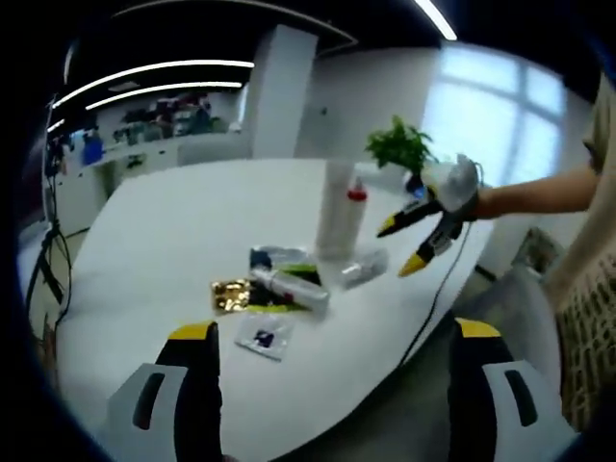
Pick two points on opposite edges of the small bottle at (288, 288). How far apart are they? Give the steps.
True size ≈ 3.5 cm
Edges: (284, 299), (293, 276)
Size in the image = √((293 − 284)² + (299 − 276)²) = 25 px
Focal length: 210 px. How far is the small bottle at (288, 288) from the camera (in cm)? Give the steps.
Distance = focal length × true size / size in the image = 210 × 3.5 / 25 = 29.4 cm
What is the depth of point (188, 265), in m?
0.301
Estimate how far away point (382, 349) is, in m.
0.238
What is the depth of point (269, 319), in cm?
25.4
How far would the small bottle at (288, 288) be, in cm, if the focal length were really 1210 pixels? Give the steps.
Distance = focal length × true size / size in the image = 1210 × 3.5 / 25 = 169.4 cm
